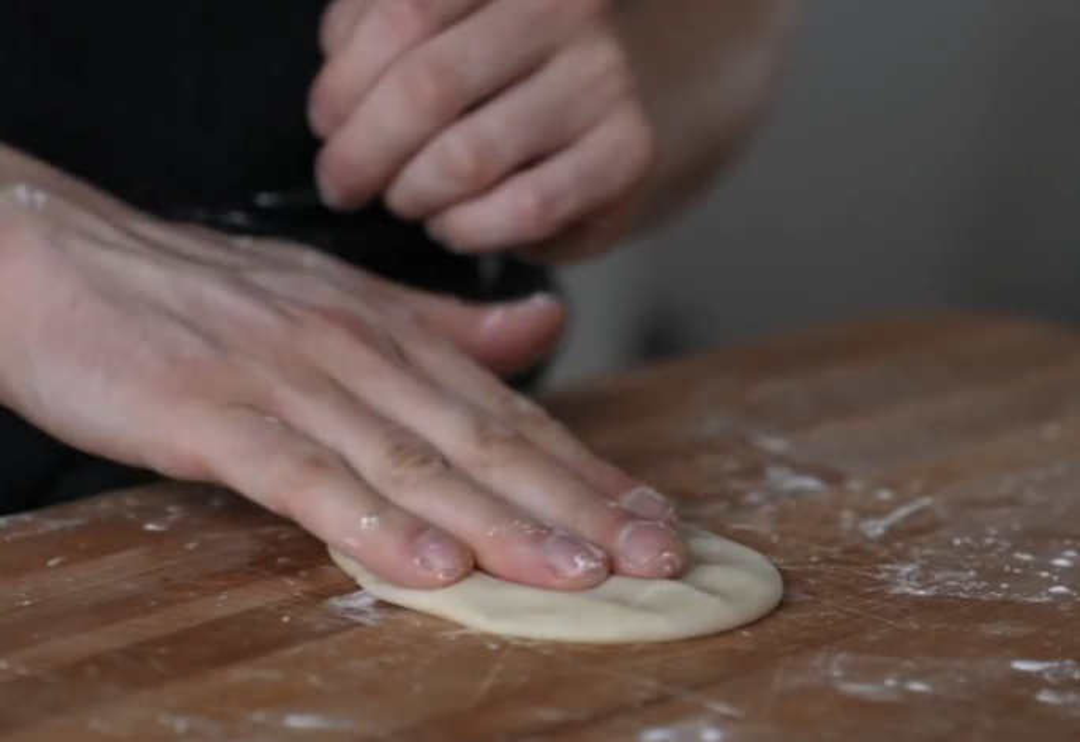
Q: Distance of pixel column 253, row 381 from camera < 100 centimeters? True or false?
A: True.
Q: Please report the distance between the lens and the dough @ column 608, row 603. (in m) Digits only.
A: 0.543
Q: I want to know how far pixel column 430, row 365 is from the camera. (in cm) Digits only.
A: 62.2
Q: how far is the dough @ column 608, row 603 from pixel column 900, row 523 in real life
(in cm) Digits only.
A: 12.7
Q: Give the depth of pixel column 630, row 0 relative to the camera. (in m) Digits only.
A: 0.788
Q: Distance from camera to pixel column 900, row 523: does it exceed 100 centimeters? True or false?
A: False.
